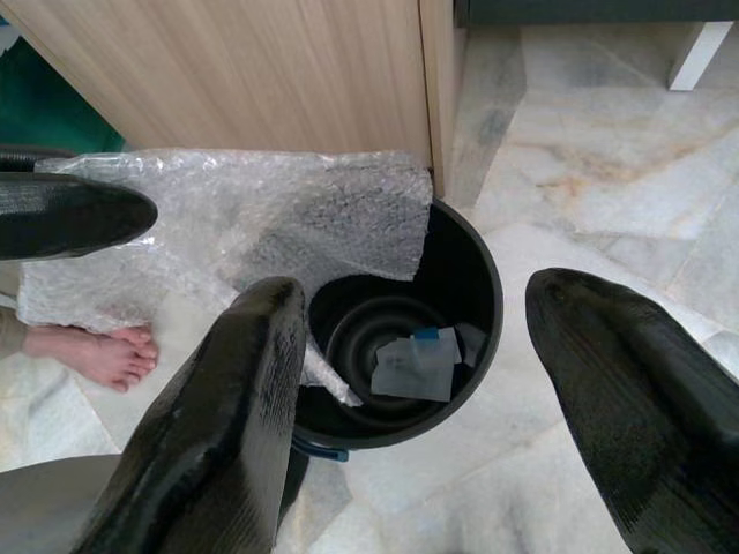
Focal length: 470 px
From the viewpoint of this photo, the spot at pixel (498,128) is 33.4 inches away.
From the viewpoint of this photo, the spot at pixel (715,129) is 30.6 inches away.
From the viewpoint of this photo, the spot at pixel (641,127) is 31.6 inches away.
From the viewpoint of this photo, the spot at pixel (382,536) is 26.0 inches away.
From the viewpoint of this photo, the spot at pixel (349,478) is 27.2 inches away.
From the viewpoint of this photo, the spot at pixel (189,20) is 24.0 inches away.
